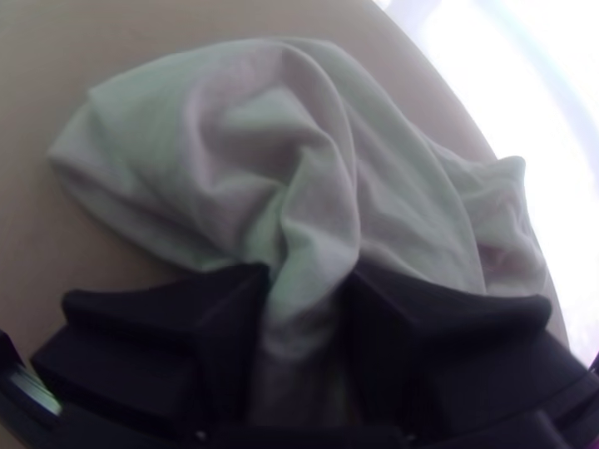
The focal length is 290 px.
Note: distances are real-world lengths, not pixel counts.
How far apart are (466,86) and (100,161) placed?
2.006ft

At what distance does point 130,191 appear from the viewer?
3.02 inches

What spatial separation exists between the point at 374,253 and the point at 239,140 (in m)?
0.063

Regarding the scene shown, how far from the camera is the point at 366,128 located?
0.124 m

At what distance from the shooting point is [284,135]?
92 mm

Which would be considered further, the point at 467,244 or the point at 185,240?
the point at 467,244

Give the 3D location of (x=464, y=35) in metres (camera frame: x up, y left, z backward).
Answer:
(0.375, -0.337, -0.413)

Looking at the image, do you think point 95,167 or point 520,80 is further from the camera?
point 520,80

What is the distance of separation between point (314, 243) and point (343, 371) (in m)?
0.048

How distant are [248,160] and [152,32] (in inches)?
3.38

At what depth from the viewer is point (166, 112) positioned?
0.076m

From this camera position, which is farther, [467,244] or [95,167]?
[467,244]

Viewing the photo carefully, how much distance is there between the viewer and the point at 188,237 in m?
0.084

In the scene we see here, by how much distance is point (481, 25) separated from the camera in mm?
375

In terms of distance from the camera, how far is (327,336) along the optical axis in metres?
0.088

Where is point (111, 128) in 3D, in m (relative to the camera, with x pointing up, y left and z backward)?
(0.029, 0.062, -0.076)

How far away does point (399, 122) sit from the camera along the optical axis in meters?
0.127

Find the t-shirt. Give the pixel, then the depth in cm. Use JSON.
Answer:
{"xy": [151, 159], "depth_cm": 7.6}
